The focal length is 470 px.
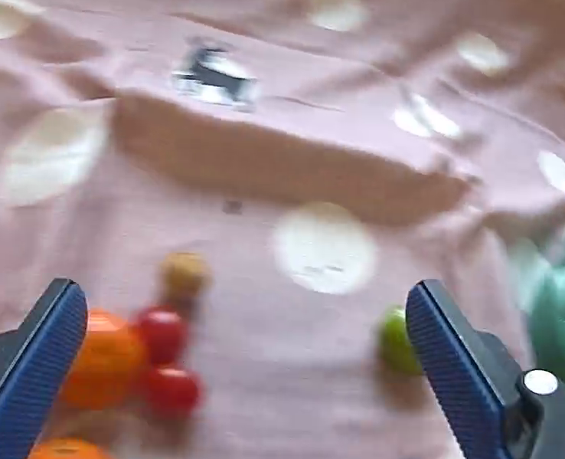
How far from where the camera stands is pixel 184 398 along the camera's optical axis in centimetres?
20.5

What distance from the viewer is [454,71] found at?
492 mm

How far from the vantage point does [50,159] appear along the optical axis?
250 mm

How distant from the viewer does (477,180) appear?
13.82 inches

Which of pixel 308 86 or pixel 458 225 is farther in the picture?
pixel 308 86

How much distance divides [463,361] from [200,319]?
187 mm

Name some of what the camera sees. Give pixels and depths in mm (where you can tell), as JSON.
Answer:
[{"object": "green fruit", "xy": [399, 337]}, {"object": "pink dotted cloth", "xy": [173, 150], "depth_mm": 300}]

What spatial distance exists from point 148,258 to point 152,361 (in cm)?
7.0

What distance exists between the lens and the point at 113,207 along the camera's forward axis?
0.886ft

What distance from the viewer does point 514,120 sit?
0.500 meters

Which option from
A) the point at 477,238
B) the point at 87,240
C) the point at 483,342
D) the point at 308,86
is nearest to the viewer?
the point at 483,342

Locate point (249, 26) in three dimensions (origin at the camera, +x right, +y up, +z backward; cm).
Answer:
(-3.2, 19.9, -43.3)

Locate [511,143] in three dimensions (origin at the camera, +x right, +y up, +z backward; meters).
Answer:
(0.253, 0.087, -0.469)

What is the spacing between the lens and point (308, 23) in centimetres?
45.7

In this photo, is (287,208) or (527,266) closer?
(287,208)

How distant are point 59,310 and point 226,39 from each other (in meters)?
0.372

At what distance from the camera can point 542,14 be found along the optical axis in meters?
0.536

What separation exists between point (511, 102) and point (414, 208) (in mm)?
288
